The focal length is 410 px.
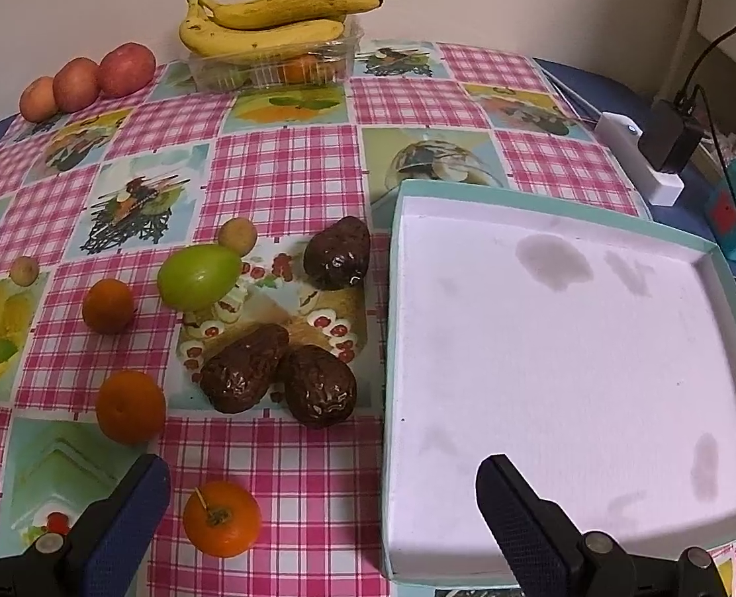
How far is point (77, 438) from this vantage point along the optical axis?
0.178 metres

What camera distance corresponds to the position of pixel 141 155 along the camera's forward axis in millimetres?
314

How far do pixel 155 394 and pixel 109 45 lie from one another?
54.4cm

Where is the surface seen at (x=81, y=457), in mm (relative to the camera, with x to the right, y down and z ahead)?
(-159, 86, 172)

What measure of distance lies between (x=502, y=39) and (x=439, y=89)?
197 mm

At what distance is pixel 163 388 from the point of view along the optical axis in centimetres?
20.0

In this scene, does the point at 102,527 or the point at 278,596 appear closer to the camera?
the point at 102,527

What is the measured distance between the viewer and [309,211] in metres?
0.277

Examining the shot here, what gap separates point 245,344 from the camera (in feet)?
0.629

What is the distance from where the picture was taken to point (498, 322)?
0.229 m

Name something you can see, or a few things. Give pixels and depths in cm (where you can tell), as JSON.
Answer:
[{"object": "orange", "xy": [222, 518], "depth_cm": 13.9}, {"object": "tray", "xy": [733, 317]}]

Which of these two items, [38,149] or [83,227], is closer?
[83,227]

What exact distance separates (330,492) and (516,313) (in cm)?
14.7

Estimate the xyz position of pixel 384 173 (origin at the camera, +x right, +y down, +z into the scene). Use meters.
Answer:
(0.014, -0.095, 0.297)

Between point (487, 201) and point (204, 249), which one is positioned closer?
point (204, 249)

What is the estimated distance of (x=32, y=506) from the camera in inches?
5.90

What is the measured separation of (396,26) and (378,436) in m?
0.499

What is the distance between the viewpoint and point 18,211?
0.289 m
